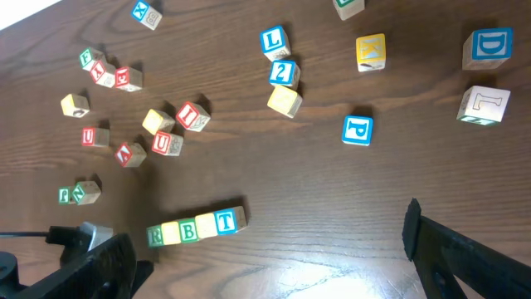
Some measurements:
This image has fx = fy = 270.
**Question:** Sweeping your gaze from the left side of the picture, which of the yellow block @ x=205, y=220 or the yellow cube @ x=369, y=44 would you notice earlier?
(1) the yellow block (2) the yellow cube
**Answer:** (1)

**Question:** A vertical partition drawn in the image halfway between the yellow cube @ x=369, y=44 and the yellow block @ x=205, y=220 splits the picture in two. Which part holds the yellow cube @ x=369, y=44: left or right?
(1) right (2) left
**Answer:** (1)

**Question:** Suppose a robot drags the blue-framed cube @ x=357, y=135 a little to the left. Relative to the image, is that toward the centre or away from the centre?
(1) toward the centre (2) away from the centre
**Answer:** (1)

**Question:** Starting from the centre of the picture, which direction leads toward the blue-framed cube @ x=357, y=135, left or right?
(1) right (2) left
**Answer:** (1)

